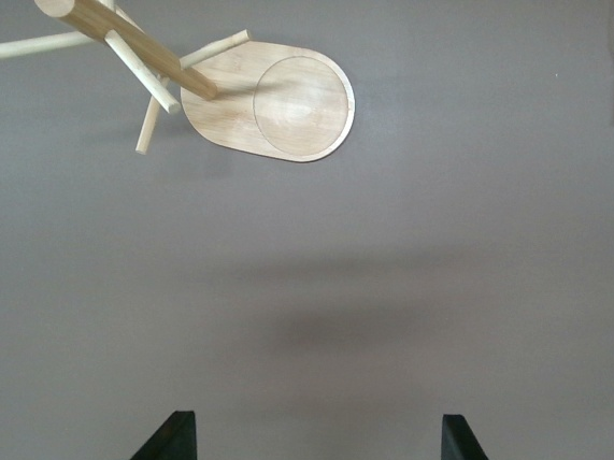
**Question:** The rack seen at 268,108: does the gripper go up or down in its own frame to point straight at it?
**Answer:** up

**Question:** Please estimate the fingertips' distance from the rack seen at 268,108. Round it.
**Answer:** about 45 centimetres

